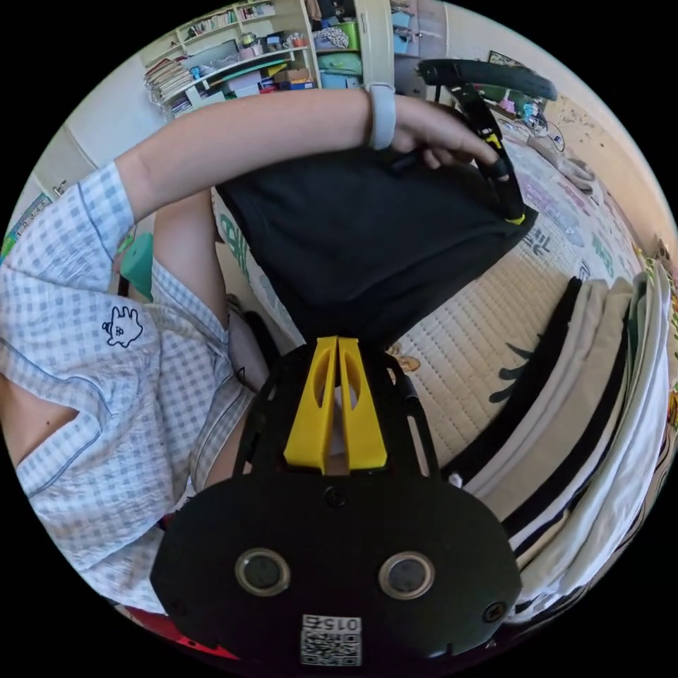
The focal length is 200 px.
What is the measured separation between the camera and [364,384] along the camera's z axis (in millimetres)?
85

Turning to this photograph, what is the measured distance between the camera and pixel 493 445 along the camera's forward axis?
140mm

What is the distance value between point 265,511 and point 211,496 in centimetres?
1.8

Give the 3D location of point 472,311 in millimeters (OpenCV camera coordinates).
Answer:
(152, -35, 192)

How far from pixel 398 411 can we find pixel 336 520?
46mm

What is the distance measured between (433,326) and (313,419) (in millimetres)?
170

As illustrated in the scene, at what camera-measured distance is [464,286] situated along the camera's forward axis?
0.20 m

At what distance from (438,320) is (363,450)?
17.6 cm

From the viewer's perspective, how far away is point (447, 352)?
185 millimetres

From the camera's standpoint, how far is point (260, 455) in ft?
0.19

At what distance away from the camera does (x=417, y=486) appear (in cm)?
4.5

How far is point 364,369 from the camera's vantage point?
3.65 inches

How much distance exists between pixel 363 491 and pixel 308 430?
0.097 ft

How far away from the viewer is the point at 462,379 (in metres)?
0.18

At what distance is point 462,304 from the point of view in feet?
0.64

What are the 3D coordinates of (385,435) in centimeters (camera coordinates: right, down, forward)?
(1.7, 3.3, 6.5)

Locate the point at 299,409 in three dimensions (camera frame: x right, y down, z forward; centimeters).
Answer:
(-1.4, 2.6, 7.4)

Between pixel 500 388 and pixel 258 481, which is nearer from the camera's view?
pixel 258 481

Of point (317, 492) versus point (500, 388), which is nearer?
point (317, 492)

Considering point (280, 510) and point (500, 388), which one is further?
point (500, 388)

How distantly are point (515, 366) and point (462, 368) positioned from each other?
7.2 centimetres
